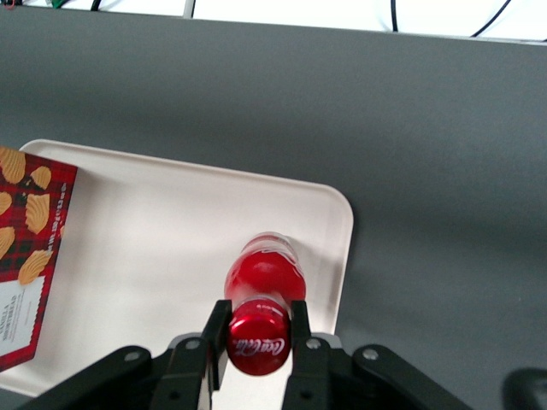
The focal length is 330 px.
the tray at (171, 240) distance to camera ... 341 millimeters
Euclidean distance the tray at (171, 240) to the cap at (258, 345) ... 239 millimeters
Distance (the surface at (200, 59), the surface at (85, 131)) ... 151 millimeters
shallower of the cap at (258, 345) and the surface at (526, 146) ... the cap at (258, 345)
depth to the surface at (320, 16) ... 358 millimeters
camera-to-surface at (200, 59) distance ... 356 millimeters
the surface at (85, 131) z distance from camera ... 364 millimeters
